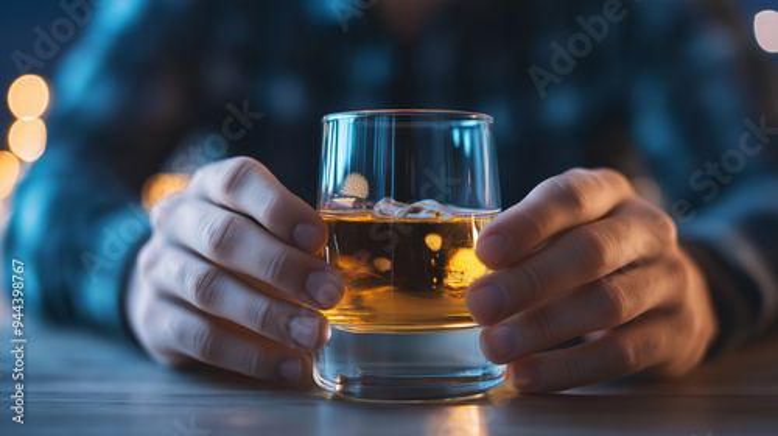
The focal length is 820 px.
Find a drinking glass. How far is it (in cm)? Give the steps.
Position in the image: (405, 251)
Edges: (402, 397), (408, 111)
Apparent span = sqrt((408 - 402)^2 + (397 - 111)^2) = 286 px
Real span: about 10.5 cm
Depth = focal length * real span / apparent span = 820 * 10.5 / 286 = 30.1 cm
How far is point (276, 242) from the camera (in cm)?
32.1
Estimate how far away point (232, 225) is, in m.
0.34
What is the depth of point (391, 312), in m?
0.30
